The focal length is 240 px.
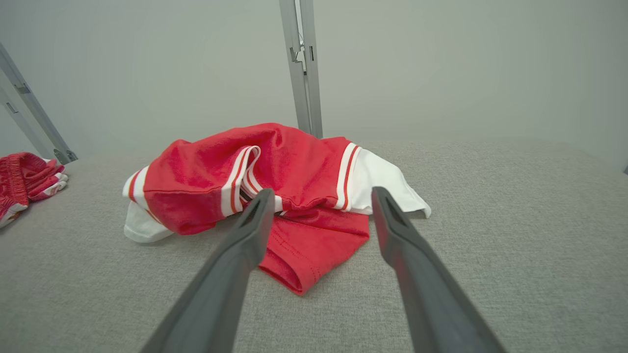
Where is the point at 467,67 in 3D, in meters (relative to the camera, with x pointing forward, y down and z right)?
(0.601, -0.272, 0.389)

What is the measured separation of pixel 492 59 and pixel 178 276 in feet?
2.539

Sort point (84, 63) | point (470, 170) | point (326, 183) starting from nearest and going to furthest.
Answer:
point (326, 183) → point (470, 170) → point (84, 63)

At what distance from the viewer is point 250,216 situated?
3.69 inches

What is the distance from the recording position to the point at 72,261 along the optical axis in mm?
256

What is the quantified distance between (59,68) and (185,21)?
1.671ft

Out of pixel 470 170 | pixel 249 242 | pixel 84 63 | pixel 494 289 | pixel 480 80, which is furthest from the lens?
pixel 84 63

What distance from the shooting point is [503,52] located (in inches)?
22.53

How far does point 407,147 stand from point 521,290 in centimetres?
26.0

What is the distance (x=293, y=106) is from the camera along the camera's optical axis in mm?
721

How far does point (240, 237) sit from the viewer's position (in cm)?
8.1

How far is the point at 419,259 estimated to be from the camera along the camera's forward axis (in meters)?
0.072

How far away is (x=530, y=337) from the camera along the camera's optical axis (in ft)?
0.538

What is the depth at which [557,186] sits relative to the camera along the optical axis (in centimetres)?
29.2

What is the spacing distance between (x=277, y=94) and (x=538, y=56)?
669mm

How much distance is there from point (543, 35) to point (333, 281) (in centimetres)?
74.8

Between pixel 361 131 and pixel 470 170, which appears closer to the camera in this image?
pixel 470 170

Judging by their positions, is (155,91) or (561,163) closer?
(561,163)

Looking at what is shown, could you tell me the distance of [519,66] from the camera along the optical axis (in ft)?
1.909

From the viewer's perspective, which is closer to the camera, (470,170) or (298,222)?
(298,222)

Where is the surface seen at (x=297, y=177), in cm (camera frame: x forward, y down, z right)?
(25.2, 0.3, -1.7)

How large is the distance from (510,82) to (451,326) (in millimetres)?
773

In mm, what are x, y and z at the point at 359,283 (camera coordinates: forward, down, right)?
(207, 93, 39)
